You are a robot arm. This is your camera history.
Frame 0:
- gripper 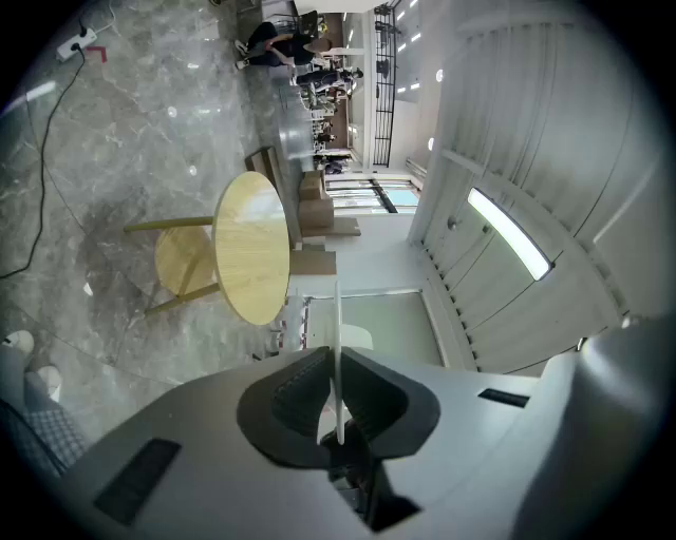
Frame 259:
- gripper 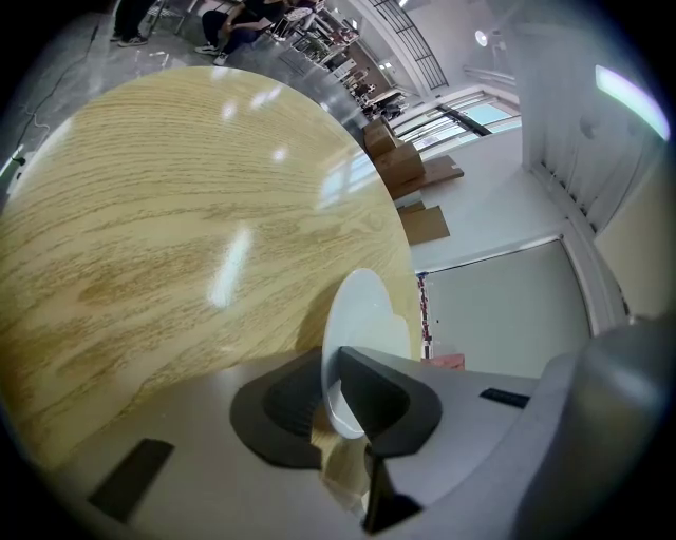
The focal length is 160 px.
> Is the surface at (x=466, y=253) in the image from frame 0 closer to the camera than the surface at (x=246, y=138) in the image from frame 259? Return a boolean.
false
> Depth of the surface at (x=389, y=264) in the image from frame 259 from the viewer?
around 0.25 m
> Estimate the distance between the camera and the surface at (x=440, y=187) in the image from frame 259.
around 2.05 m
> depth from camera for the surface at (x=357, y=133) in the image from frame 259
around 2.06 m
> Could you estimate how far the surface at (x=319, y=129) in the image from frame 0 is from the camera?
around 6.39 m
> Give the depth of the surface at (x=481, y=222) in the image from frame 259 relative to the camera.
around 1.55 m
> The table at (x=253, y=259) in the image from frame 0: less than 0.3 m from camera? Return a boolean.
false
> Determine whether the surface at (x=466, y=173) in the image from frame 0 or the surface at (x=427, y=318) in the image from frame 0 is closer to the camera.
the surface at (x=466, y=173) in the image from frame 0
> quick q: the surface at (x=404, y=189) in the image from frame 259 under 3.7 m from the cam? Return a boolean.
true
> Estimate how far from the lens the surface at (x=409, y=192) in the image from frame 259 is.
around 2.18 m
